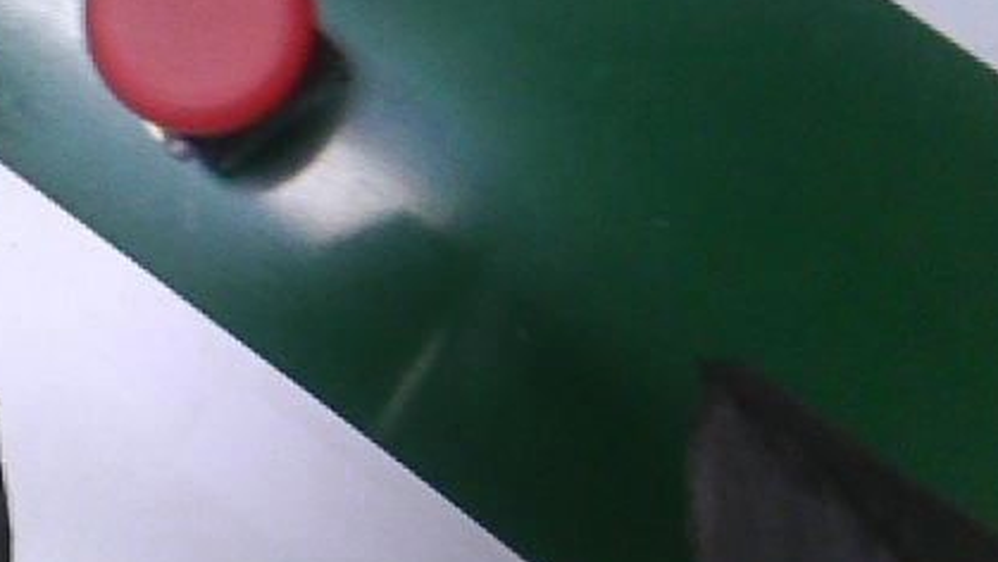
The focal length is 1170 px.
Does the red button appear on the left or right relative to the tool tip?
left
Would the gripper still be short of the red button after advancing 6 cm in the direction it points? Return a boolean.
true
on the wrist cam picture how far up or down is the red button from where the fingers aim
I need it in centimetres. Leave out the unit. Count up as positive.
2.7
